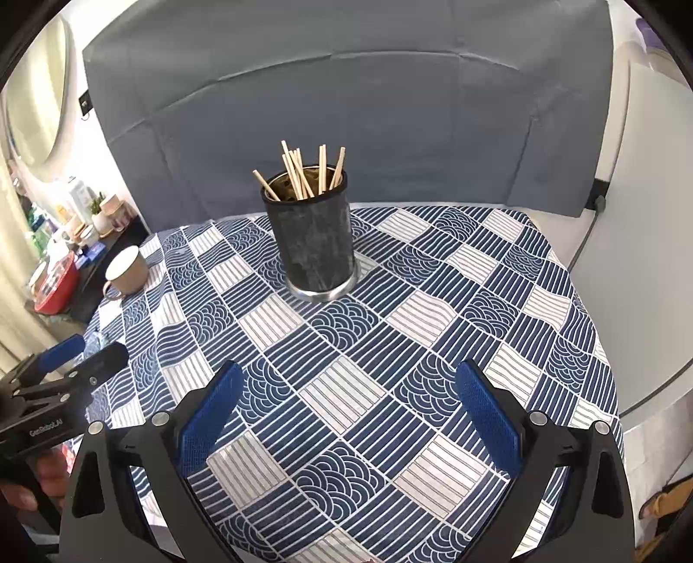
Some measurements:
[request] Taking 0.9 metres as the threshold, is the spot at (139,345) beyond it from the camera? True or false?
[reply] false
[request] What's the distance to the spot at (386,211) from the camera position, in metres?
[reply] 0.520 metres
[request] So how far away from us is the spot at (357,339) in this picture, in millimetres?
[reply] 340 millimetres
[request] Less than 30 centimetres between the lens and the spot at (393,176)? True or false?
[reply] false
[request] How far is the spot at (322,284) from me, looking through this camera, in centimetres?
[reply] 36.9 centimetres
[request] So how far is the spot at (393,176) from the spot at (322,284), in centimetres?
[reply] 27.2 centimetres
